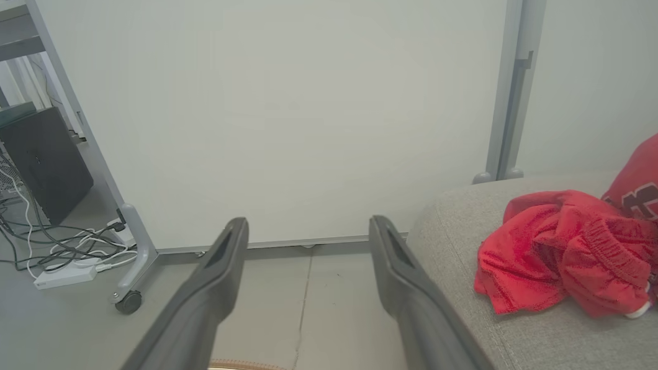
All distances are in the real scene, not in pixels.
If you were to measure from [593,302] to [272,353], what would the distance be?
23.11 inches

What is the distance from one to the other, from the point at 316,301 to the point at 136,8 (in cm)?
77.9

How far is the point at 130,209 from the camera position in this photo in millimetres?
826

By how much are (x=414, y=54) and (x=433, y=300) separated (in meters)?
0.68

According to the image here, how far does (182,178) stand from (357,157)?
466 millimetres

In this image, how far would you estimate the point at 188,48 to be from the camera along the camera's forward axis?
647mm

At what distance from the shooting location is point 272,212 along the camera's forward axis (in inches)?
32.91

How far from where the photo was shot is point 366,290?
79.0cm

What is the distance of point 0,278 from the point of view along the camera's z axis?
3.129ft

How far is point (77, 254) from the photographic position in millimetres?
1038

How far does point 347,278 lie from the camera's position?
0.83 m

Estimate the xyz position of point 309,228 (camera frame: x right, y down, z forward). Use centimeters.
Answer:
(-5.7, 12.4, 85.9)

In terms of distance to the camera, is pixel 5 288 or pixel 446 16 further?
pixel 5 288

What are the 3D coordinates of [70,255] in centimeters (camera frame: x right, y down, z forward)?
(-97.3, 26.4, 104.3)

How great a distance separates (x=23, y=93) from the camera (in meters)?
2.22

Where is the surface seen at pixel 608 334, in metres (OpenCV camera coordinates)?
(0.218, 0.116, 0.240)

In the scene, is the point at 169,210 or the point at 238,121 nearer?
the point at 238,121

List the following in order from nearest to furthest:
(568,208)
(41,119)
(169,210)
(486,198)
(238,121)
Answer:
1. (568,208)
2. (486,198)
3. (238,121)
4. (169,210)
5. (41,119)

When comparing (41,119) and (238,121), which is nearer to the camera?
(238,121)

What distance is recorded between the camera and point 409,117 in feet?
2.37

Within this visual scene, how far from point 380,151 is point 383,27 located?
0.880 feet

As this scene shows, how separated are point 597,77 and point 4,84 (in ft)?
10.91

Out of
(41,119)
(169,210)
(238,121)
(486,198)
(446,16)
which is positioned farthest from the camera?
(41,119)
